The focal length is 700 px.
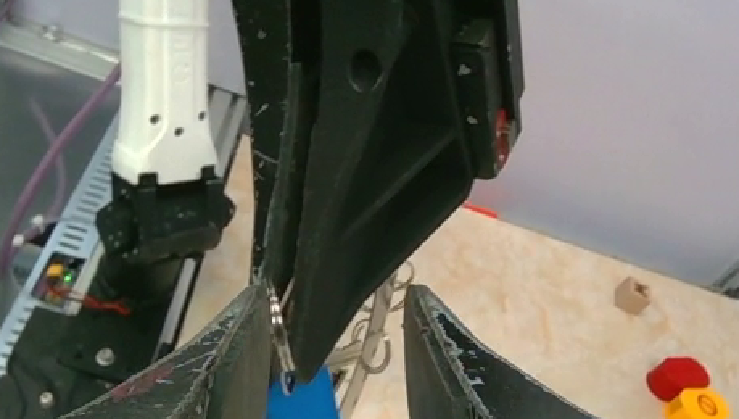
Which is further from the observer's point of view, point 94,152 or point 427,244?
point 427,244

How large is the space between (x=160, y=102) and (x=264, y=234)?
330mm

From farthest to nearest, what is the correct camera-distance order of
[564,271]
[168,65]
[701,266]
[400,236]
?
[701,266], [564,271], [168,65], [400,236]

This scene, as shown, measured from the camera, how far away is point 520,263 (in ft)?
2.73

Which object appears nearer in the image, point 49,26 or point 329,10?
point 329,10

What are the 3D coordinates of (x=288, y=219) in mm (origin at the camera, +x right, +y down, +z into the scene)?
(-20, 3, 173)

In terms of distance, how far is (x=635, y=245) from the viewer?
3.171ft

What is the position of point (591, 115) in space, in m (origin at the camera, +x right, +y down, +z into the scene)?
(0.262, -0.111, 0.826)

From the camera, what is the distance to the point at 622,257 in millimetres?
982

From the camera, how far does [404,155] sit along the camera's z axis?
0.612ft

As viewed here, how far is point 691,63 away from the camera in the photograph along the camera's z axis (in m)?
0.77

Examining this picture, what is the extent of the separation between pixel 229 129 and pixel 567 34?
39.0cm

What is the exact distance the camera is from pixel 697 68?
2.548 ft

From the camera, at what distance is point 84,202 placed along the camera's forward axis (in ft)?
2.12

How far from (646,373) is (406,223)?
68.2 centimetres

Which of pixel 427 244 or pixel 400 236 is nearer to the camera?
pixel 400 236

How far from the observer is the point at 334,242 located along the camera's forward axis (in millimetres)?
174

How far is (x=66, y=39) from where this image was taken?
2.567 feet

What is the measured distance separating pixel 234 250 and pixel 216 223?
0.548 ft

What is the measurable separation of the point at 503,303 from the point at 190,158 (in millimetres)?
412

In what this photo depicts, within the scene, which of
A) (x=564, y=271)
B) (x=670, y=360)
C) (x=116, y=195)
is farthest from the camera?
(x=564, y=271)

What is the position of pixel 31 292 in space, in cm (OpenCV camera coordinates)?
(-27.8, 6.8, 56.3)

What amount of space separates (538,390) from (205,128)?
0.44m
